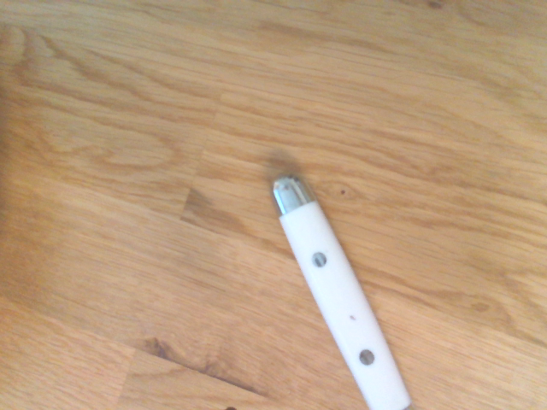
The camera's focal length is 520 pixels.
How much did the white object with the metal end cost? The photo can't tell us its price.
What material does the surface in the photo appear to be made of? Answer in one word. Wood
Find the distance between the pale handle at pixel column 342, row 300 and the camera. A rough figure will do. 18 centimetres or so.
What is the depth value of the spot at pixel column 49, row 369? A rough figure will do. Somewhere near 20 centimetres.
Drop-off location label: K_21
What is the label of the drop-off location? K_21
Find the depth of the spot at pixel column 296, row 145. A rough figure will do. The spot at pixel column 296, row 145 sits about 20 centimetres away.
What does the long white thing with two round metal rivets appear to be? A handle
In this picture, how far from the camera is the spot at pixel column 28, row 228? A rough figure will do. 21 centimetres from the camera.
